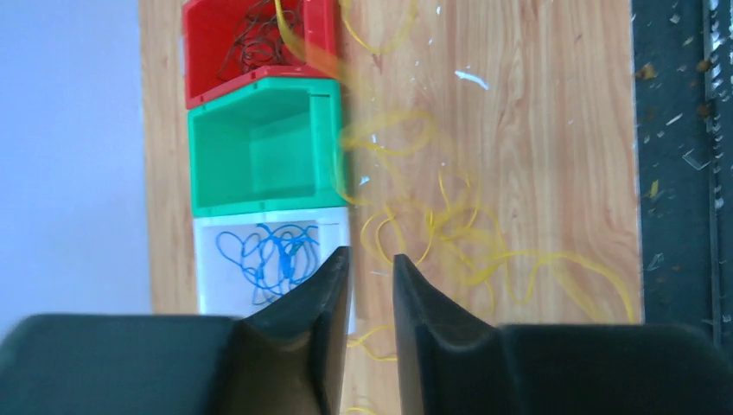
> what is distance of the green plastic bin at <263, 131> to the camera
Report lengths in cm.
45.8 cm
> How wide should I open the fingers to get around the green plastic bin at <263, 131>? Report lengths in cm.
12.0 cm
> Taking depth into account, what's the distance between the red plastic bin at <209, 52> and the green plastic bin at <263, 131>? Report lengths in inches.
4.2 in
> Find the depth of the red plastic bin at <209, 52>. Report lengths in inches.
17.0 in
